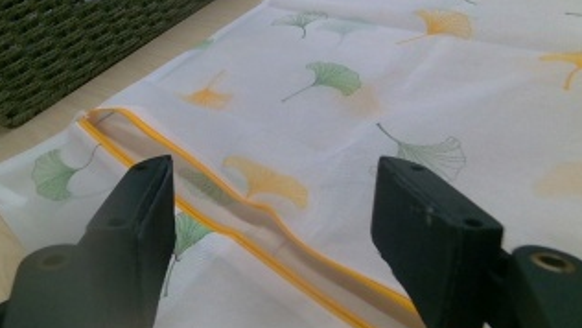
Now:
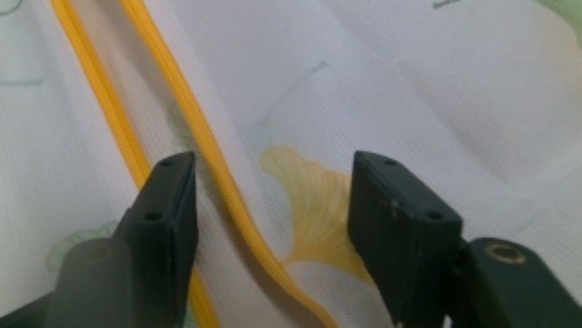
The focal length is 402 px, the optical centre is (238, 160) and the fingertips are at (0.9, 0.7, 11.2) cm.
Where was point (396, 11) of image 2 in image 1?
[266, 108]
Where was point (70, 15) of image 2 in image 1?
[118, 156]
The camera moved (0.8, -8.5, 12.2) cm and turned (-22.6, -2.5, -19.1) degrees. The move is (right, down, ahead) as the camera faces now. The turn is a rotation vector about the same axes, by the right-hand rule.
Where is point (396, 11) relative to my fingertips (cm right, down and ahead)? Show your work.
Match in image 1: (266, 108)
Lens distortion: small
Corrected for the turn = (266, 108) rotated by (22.6, 2.5, 19.1) degrees = (335, -51)
Shift in y = -51 − 11 = -62 px
Pixels from centre = -51 − 160 = -211 px
Depth = (focal length × move down − pixels from centre × move ahead) / shift = (402 × (-8.5) − (-211) × 12.2) / (-62) = (-3417 − (-2574.2)) / (-62) = -842.8 / (-62) = 13.6 cm
Right of the camera = (x − centre x) × depth / focal length = (396 − 238) × 13.6 / 402 = 5.3 cm
Down from the camera = (y − centre y) × depth / focal length = (11 − 160) × 13.6 / 402 = -5.0 cm
From the fingertips = (right, down, depth) − fingertips = (5.3, -5.0, 13.6) − (0.9, 0.7, 11.2) = (4.4, -5.7, 2.4) cm
Between the fingers? no
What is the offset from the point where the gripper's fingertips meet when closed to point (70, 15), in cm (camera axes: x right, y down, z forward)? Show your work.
Match in image 1: (118, 156)
Lens distortion: small
Corrected for the turn = (118, 156) rotated by (22.6, 2.5, 19.1) degrees = (162, -50)
Shift in x = 162 − 70 = 92 px
Pixels from centre = 162 − 238 = -76 px
Depth = (focal length × move right − pixels from centre × move ahead) / shift = (402 × 0.8 − (-76) × 12.2) / 92 = (321.6 − (-927.2)) / 92 = 1248.8 / 92 = 13.6 cm
Right of the camera = (x − centre x) × depth / focal length = (70 − 238) × 13.6 / 402 = -5.7 cm
Down from the camera = (y − centre y) × depth / focal length = (15 − 160) × 13.6 / 402 = -4.9 cm
From the fingertips = (right, down, depth) − fingertips = (-5.7, -4.9, 13.6) − (0.9, 0.7, 11.2) = (-6.6, -5.6, 2.4) cm
Between the fingers? no
